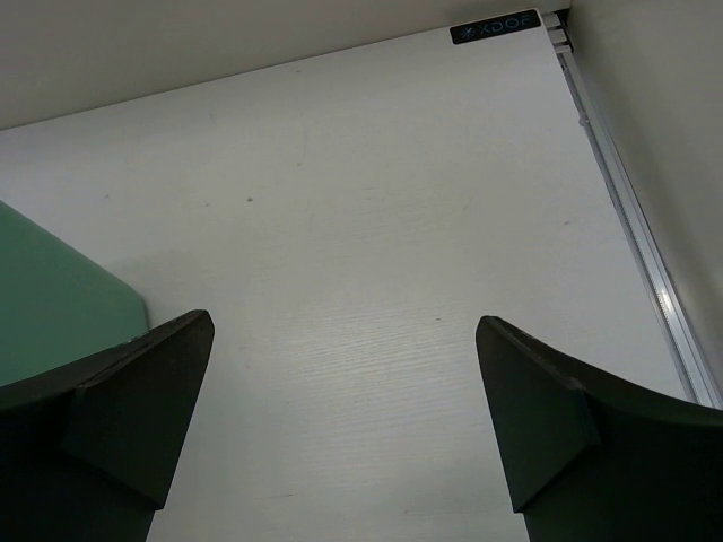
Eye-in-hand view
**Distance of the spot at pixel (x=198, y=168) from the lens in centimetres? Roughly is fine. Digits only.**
57

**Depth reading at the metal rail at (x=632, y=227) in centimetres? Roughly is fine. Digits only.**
45

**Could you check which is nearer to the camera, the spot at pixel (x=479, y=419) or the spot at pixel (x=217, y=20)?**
spot at pixel (x=479, y=419)

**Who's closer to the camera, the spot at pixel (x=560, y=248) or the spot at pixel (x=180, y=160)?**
spot at pixel (x=560, y=248)

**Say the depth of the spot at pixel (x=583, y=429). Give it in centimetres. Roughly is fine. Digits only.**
8

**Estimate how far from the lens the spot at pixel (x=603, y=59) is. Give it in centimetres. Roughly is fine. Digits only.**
51

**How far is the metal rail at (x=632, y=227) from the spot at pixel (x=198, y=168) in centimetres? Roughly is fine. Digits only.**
51

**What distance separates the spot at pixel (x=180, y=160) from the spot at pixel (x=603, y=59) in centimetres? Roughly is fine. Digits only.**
54

